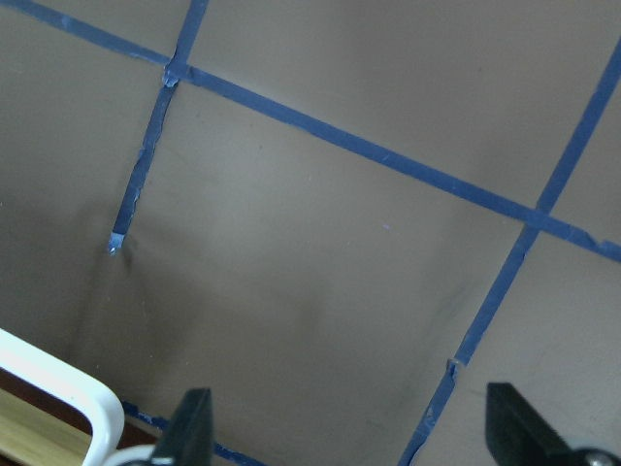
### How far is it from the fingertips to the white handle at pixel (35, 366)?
4.8 in

